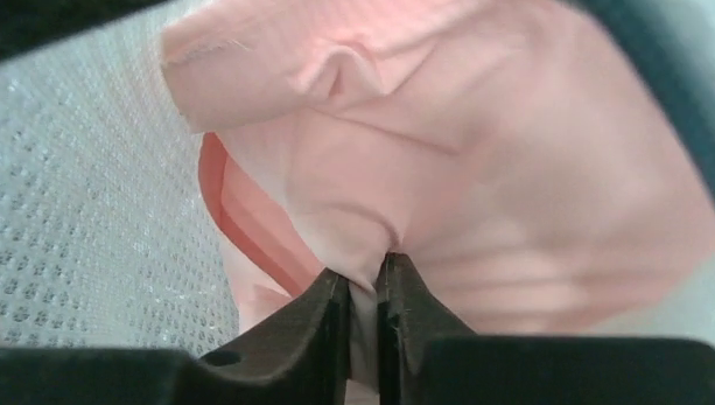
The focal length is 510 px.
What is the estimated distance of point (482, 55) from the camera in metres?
0.140

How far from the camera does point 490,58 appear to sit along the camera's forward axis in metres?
0.140

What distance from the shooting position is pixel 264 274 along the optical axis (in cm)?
15.9

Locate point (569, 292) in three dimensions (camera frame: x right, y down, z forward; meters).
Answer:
(0.067, 0.028, 0.153)

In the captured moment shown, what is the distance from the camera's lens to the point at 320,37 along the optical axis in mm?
138

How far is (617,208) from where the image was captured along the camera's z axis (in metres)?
0.147

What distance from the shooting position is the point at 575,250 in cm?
15.2

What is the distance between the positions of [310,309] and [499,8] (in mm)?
97

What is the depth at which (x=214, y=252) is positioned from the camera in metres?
0.160

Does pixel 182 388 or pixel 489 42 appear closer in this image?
pixel 182 388

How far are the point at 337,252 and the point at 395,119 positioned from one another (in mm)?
40

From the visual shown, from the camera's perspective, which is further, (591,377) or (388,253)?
(388,253)

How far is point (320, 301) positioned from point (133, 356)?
0.226 ft

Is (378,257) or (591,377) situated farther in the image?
(378,257)

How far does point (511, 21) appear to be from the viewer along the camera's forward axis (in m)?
0.138

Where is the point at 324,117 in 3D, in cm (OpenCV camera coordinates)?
(-0.9, -2.4, 14.1)

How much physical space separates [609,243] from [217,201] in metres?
0.121
